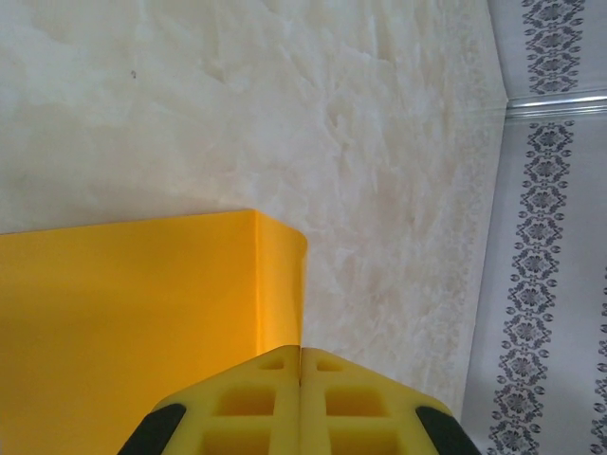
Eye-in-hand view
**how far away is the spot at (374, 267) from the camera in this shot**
Approximately 27.3cm.

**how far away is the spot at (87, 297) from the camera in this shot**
Approximately 11.0cm.

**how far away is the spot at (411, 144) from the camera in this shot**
Approximately 31.2cm.

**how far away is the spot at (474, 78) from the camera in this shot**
Approximately 47.2cm.

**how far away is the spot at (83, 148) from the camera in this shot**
Approximately 10.6cm.

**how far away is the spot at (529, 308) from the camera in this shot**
Approximately 63.9cm.

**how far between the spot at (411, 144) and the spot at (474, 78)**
Approximately 24.1cm.

